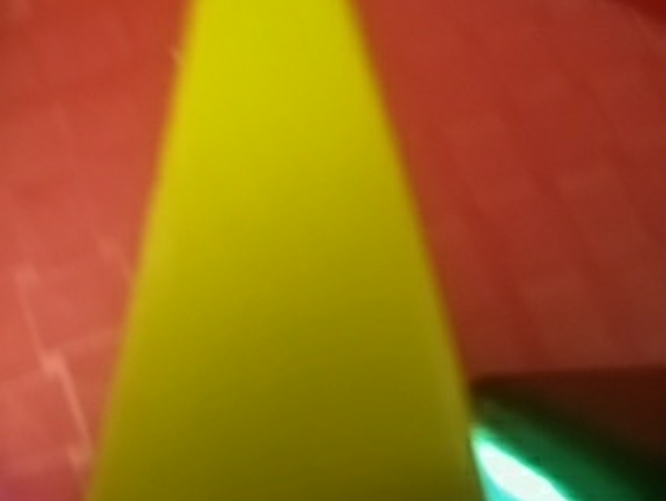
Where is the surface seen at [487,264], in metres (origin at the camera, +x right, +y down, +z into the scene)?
(0.015, 0.001, 0.076)

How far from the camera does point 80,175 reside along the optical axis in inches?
2.76

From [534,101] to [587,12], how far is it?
0.012m

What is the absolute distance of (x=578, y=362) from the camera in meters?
0.076

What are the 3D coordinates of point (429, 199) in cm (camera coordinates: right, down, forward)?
(0.9, -0.5, 7.6)

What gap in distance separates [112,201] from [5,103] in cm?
1.5

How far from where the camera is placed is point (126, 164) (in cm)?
7.1

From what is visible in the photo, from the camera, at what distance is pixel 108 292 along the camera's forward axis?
0.068 meters

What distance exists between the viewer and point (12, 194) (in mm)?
68

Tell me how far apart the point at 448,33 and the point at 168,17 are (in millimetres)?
29

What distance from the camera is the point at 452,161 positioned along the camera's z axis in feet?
0.255

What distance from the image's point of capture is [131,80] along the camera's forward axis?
0.073 meters

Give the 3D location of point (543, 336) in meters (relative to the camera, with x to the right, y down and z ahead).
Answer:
(0.020, 0.008, 0.076)

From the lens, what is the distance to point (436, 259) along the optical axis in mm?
75

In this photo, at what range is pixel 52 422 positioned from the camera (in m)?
0.065

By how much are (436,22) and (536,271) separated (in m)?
0.027
